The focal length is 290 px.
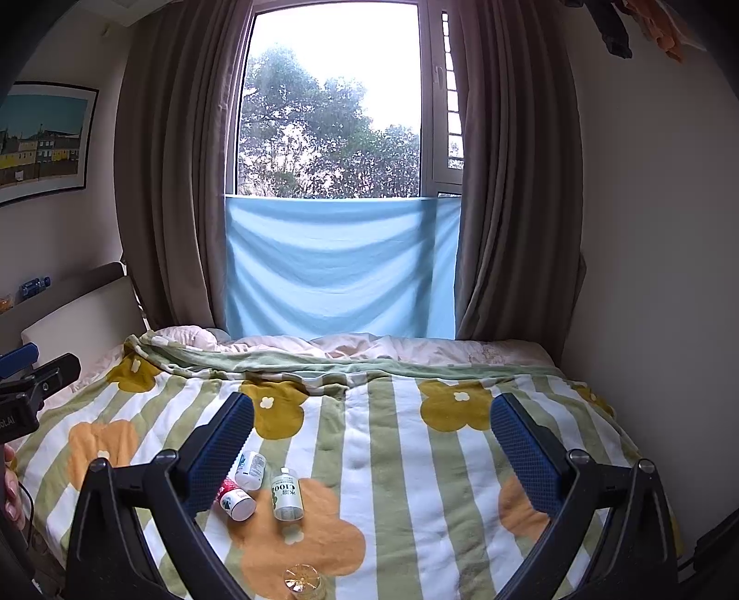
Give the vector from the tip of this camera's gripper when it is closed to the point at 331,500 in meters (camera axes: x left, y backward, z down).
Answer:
(0.080, -0.360, 0.355)

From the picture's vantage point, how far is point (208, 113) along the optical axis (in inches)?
30.71

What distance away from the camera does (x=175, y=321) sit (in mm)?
1062

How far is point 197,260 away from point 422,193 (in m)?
0.962

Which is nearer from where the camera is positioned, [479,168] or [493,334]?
[479,168]

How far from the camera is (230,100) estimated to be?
81.5cm

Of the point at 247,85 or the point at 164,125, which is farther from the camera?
the point at 247,85

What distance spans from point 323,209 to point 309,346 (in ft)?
1.828

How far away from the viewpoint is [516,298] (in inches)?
41.52

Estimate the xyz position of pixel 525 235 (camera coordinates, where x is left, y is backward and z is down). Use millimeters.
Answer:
(-584, -916, -286)

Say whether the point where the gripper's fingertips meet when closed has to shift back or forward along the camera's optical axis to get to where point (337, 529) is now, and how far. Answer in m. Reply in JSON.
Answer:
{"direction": "forward", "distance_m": 0.293}

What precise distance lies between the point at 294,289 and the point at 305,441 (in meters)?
0.712

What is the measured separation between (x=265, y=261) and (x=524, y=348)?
114.8cm

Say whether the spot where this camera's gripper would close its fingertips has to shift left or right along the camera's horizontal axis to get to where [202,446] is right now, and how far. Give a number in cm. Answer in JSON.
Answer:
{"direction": "left", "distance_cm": 5.7}

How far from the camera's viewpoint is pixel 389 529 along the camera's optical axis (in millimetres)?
427

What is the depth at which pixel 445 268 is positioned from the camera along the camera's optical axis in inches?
48.46

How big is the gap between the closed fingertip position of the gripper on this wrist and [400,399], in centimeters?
65.5

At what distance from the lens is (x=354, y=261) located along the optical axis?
1.186 metres

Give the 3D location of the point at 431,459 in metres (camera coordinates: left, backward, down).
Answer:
(-0.142, -0.580, 0.341)

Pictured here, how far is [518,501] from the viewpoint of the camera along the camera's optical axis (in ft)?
1.472

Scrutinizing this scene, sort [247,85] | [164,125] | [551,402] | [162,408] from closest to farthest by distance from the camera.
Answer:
[162,408], [551,402], [164,125], [247,85]

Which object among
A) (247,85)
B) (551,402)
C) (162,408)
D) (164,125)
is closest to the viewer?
(162,408)

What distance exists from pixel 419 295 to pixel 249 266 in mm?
768

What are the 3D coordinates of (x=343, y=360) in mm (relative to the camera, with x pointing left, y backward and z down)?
(84, -902, 157)

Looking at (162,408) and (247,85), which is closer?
(162,408)

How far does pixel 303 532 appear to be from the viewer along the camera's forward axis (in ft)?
1.341

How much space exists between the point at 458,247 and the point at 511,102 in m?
0.613
